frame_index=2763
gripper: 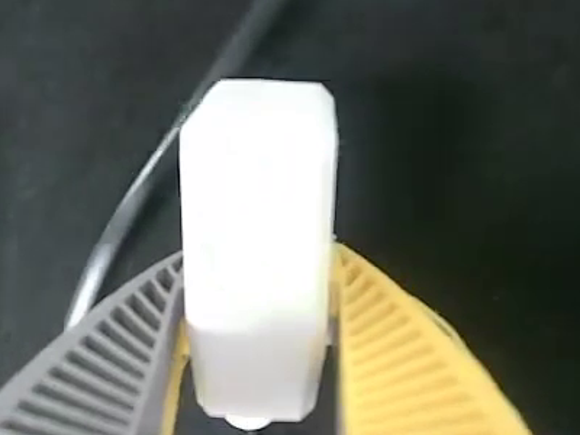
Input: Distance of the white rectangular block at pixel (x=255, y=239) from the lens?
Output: It's about 9 cm away.
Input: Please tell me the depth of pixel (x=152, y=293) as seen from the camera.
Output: About 11 cm from the camera.
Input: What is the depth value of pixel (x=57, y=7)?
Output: Close to 13 cm.
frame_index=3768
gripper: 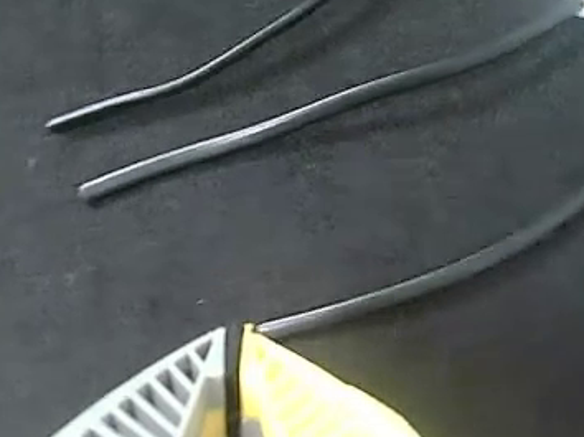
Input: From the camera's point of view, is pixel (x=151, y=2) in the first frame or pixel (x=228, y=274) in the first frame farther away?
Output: It would be pixel (x=151, y=2) in the first frame.
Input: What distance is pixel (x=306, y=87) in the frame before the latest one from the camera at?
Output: The depth is 10 cm.
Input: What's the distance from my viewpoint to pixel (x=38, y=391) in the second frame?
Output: Looks like 18 cm.
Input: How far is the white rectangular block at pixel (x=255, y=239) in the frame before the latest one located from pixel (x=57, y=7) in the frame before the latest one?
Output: Estimated: 7 cm.
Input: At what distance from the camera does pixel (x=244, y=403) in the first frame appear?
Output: That's 11 cm.
